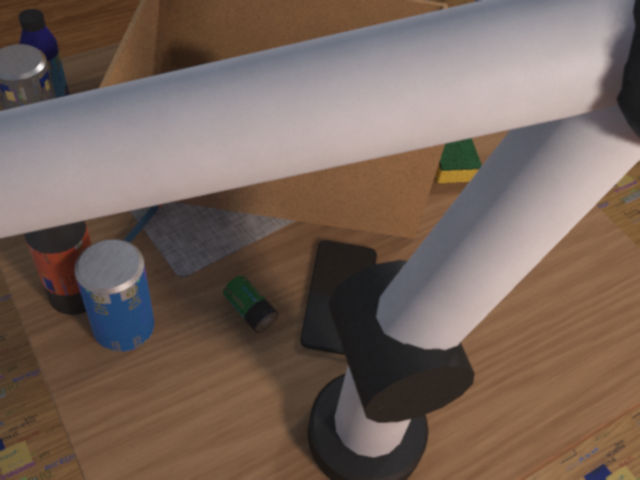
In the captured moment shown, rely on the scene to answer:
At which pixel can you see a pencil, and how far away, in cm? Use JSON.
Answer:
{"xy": [142, 223], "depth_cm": 87.8}

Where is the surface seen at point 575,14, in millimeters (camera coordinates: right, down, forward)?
(126, -111, 355)

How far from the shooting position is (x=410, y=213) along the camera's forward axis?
2.876 ft

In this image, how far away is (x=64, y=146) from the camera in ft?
1.240

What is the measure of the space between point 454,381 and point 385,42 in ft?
0.965

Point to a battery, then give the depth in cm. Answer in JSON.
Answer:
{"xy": [250, 303], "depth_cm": 79.7}

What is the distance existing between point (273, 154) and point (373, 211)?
1.678 feet

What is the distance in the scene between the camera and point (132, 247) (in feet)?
2.358

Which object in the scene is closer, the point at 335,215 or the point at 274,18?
the point at 335,215

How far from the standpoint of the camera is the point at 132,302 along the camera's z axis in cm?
71.6

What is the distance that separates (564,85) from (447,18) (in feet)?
0.224

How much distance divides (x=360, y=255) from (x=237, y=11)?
0.380 meters

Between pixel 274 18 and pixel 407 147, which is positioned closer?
pixel 407 147

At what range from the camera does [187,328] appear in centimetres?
80.7

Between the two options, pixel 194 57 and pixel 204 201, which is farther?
pixel 194 57

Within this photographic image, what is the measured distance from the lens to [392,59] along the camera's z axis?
0.363 m

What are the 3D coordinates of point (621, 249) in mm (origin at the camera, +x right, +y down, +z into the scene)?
(392, 12, 936)

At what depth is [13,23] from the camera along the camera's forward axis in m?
1.332

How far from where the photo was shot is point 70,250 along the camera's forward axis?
28.37 inches
